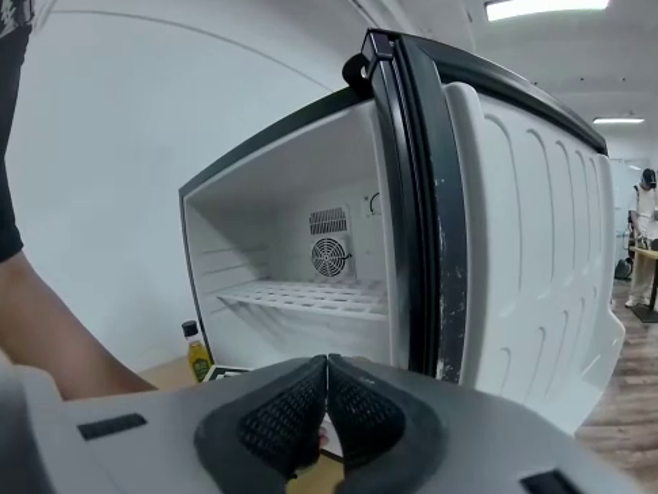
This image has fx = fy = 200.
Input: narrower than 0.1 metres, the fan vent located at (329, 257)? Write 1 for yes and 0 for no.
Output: 1
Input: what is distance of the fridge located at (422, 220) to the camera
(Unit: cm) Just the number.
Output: 9.8
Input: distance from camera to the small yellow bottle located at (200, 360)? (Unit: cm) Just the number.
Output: 37.0
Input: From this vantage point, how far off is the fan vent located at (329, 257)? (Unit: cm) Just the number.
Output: 41.1
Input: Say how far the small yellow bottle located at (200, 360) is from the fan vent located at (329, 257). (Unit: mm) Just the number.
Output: 361
